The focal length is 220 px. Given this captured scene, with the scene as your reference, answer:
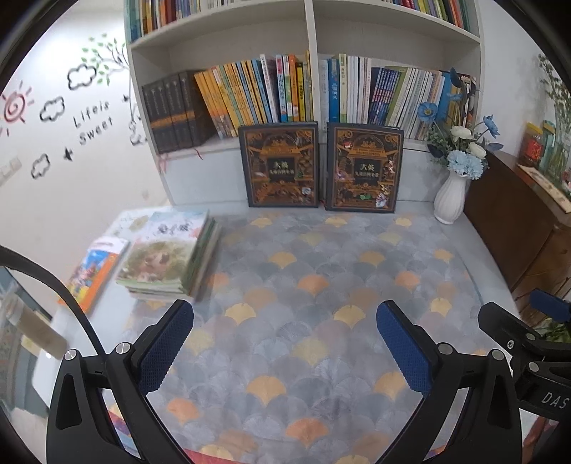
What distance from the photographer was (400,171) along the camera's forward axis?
48.4 cm

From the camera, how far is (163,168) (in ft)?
1.876

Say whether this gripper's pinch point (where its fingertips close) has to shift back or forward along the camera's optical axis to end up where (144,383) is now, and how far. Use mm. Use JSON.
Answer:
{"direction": "back", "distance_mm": 76}

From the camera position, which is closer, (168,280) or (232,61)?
(168,280)

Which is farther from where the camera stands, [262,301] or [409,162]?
[409,162]

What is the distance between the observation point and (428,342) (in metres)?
0.063

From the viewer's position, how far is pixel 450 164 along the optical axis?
1.277ft

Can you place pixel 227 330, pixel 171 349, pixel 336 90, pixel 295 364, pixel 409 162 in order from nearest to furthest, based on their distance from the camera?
1. pixel 171 349
2. pixel 295 364
3. pixel 227 330
4. pixel 336 90
5. pixel 409 162

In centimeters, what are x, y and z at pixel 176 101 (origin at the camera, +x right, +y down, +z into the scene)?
(-28.5, -36.4, 45.1)

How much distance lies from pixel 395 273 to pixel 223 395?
14.87 inches

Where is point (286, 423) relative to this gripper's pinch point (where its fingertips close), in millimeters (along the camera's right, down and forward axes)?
(4, 220, 91)

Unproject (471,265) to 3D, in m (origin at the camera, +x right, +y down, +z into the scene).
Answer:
(0.452, 0.065, 0.380)

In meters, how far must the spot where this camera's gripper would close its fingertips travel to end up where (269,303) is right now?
0.260

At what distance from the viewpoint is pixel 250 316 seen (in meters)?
0.360

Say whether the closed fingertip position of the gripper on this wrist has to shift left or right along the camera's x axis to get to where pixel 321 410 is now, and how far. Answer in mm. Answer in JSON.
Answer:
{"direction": "right", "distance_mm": 53}

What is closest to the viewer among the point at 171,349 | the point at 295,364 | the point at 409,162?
the point at 171,349

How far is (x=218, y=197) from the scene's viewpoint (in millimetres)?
637

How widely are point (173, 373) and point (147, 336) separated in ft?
0.995

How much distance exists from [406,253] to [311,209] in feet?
0.886

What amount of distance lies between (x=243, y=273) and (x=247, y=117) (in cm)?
39.9

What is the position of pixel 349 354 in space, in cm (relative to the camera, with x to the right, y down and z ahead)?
(10.1, 17.9, 29.3)

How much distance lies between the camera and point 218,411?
0.236m

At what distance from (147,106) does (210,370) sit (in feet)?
2.173

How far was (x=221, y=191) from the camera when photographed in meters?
0.624

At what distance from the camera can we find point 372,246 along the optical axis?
458mm

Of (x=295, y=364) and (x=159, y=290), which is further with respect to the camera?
(x=159, y=290)

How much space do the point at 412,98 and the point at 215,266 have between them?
0.648 meters
